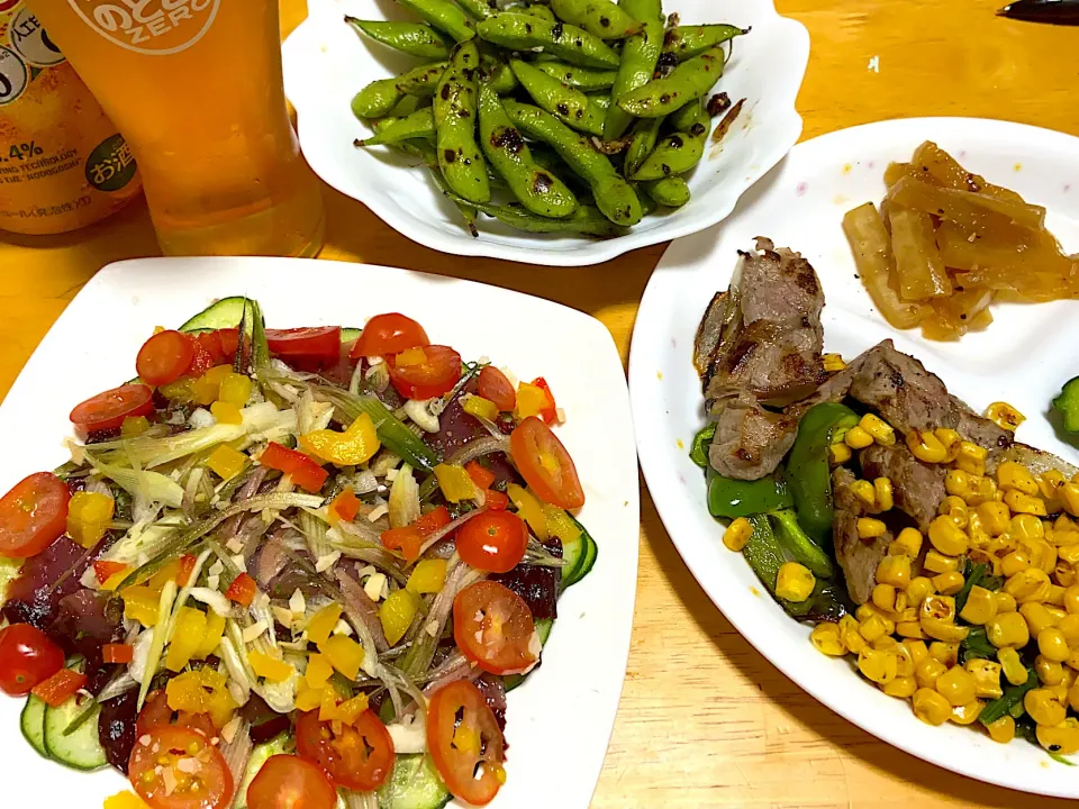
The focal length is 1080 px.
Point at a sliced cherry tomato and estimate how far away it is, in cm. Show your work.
Position in the image: (347, 750)
Opposite edges: (296, 730), (392, 765)
Size in pixels = sqrt((392 - 296)**2 + (765 - 730)**2) = 102 px
Physical size ~ 3.0 cm
Distance = focal length * physical size / size in pixels = 1080 * 3.0 / 102 = 31.8 cm
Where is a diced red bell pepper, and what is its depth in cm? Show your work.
Position in the image: (295, 466)
Opposite edges: (265, 450), (324, 482)
Size in pixels = sqrt((324 - 265)**2 + (482 - 450)**2) = 67 px
Physical size ~ 2.2 cm
Distance = focal length * physical size / size in pixels = 1080 * 2.2 / 67 = 35.5 cm
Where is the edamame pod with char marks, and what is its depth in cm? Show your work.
Position in the image: (461, 127)
Opposite edges: (456, 47), (467, 199)
Size in pixels = sqrt((467 - 456)**2 + (199 - 47)**2) = 152 px
Physical size ~ 5.8 cm
Distance = focal length * physical size / size in pixels = 1080 * 5.8 / 152 = 41.2 cm
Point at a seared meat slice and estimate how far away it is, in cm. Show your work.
Position in the image: (767, 328)
Opposite edges: (753, 394), (782, 248)
Size in pixels = sqrt((782 - 753)**2 + (394 - 248)**2) = 149 px
Physical size ~ 5.8 cm
Distance = focal length * physical size / size in pixels = 1080 * 5.8 / 149 = 42.0 cm
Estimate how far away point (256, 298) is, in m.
0.400
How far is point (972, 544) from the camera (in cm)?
36.1
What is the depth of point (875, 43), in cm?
52.5
